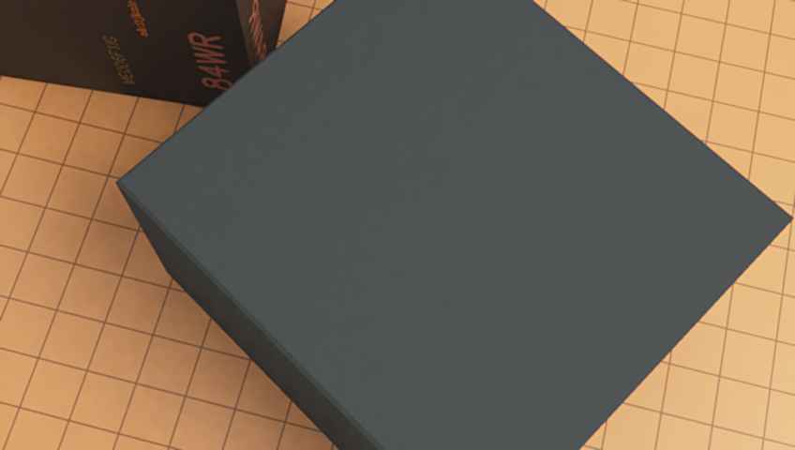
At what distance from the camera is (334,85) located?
8.46 inches

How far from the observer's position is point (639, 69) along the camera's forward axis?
28.4 centimetres

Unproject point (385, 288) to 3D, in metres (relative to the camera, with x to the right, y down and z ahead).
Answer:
(-0.002, 0.012, 0.200)

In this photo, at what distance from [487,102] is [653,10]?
9.8cm

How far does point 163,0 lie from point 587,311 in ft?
0.366

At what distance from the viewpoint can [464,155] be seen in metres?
0.210

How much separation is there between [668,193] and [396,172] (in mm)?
53

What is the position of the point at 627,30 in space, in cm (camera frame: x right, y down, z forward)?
(6.2, -5.3, 28.8)

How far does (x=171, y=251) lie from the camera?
219mm

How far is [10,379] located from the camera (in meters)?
0.251

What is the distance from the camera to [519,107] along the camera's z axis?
8.43 inches

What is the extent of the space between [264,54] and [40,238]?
0.072m

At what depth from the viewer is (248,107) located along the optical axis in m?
0.213

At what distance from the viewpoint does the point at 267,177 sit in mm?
207

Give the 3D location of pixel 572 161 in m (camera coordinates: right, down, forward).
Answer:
(0.034, -0.012, 0.210)

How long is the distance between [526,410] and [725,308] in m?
0.090

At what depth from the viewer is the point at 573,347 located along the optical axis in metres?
0.197

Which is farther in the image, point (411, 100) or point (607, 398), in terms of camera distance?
point (411, 100)

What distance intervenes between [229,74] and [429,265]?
0.277 feet
